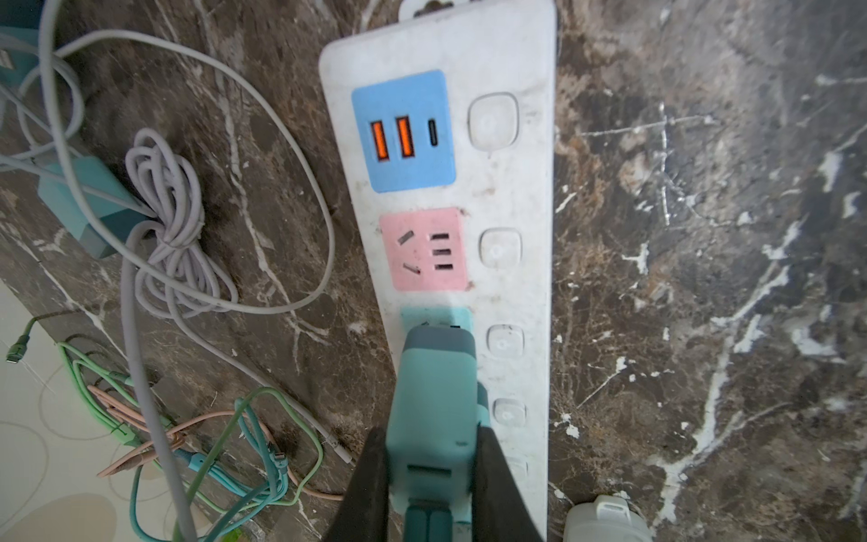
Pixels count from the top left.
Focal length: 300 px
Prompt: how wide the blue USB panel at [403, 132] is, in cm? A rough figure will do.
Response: about 3 centimetres

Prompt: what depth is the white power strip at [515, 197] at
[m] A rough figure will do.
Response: about 0.11 metres

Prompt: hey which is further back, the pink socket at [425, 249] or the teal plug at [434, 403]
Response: the pink socket

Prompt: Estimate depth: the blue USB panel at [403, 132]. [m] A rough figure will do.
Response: about 0.11 metres

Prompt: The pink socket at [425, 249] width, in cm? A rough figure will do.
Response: about 3 centimetres

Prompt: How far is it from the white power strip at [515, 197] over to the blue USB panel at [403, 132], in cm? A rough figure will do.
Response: about 5 centimetres

